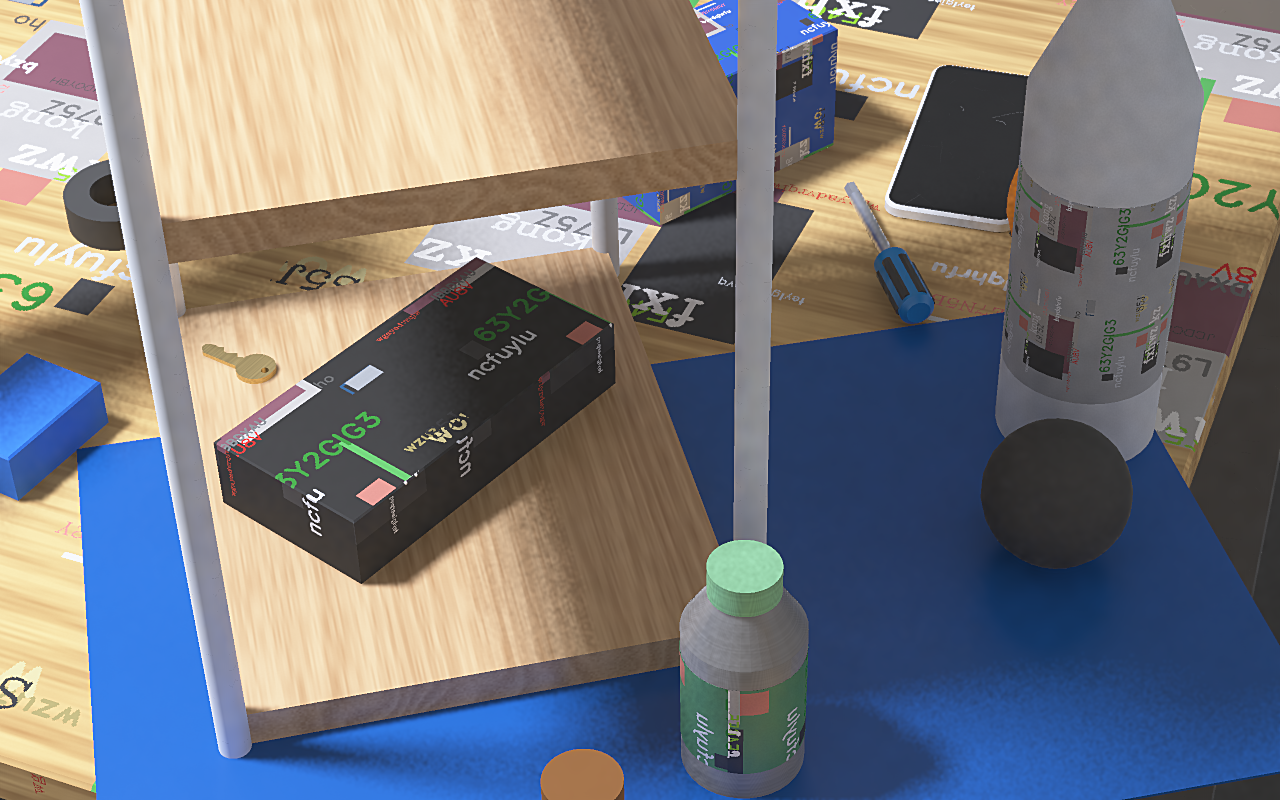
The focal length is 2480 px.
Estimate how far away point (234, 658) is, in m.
1.003
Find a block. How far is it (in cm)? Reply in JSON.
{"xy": [43, 420], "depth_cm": 116.5}
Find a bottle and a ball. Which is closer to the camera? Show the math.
Bottle: at (743, 675), depth ≈ 96.6 cm
Ball: at (1056, 493), depth ≈ 106.9 cm
Depths: 96.6 < 106.9
Closer to the camera: bottle
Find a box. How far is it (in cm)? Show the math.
Pixel: (415, 417)
Edges: (268, 528), (559, 298)
Size in pixels = √((559 − 268)² + (528 − 298)²) = 371 px
True size ≈ 18.0 cm
Depth = focal length × true size ÷ size in pixels = 2480 × 18.0 ÷ 371 = 120.3 cm
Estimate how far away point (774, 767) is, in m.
1.005
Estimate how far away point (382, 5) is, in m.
0.981
